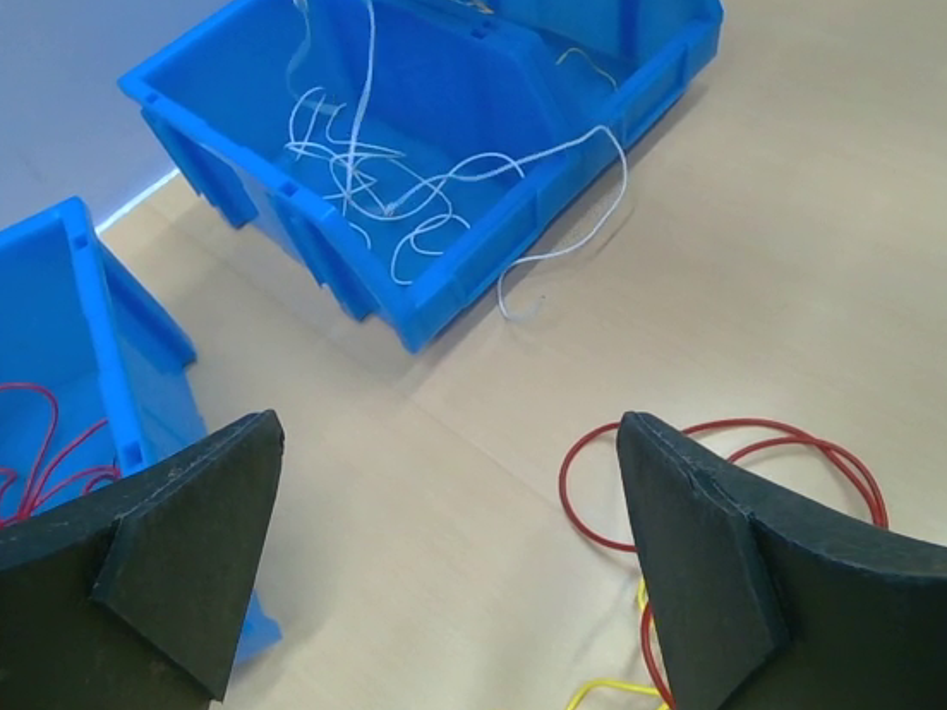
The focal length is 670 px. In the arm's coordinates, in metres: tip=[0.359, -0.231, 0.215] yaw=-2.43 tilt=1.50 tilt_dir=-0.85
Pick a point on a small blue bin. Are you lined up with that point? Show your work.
Small blue bin: pixel (33, 306)
Where the gripper would land if it went straight down: (540, 626)
Error right in the picture ≈ -0.265 m
Error up in the picture ≈ 0.161 m
Picture right, in the arm's axes = (cos(yaw), sin(yaw)) = (cos(-2.43), sin(-2.43)) = (-0.757, -0.653)
Picture up, in the arm's axes = (-sin(yaw), cos(yaw)) = (0.653, -0.757)
Move = error right × picture right + error up × picture up = -0.265 × (-0.757, -0.653) + 0.161 × (0.653, -0.757) = (0.306, 0.051) m
New position = tip + move = (0.359, -0.231) + (0.306, 0.051) = (0.665, -0.180) m
Length of the move = √(0.306² + 0.051²) = 0.310 m
Lined up (within 0.02 m)? 0.310 ≥ 0.02, so no
